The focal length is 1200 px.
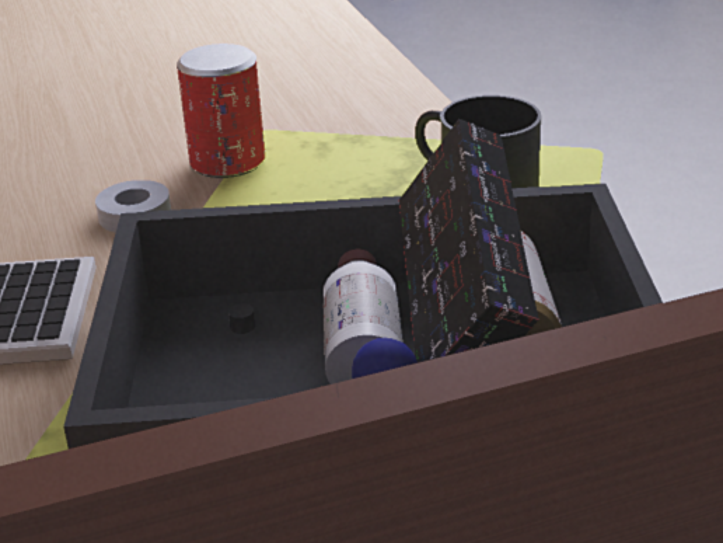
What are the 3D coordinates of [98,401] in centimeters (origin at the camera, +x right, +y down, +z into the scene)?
(-16.2, 8.0, 75.3)

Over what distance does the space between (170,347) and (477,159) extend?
275mm

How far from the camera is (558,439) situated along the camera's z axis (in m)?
0.358

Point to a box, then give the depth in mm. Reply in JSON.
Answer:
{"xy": [465, 249], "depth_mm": 766}

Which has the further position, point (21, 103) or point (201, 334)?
point (21, 103)

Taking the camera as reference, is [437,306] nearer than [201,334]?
Yes

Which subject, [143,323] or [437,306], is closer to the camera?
[437,306]

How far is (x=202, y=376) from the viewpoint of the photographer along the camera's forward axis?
0.874m

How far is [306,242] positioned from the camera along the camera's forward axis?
3.095 ft

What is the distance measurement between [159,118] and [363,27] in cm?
33.1

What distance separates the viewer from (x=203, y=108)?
1.106 metres

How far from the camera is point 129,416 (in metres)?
0.723

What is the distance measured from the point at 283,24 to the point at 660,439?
120.4 centimetres

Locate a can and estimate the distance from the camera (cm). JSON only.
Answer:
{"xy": [222, 110], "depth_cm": 110.5}

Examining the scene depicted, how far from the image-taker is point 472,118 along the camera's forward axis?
1094 mm

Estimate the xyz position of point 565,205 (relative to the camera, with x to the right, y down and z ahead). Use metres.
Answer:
(0.159, -0.051, 0.937)

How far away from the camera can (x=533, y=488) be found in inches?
14.35

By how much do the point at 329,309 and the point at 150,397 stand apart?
0.140 meters

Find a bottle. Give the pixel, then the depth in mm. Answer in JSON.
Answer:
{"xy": [356, 312], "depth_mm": 836}

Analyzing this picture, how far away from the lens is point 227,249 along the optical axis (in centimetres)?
94.4
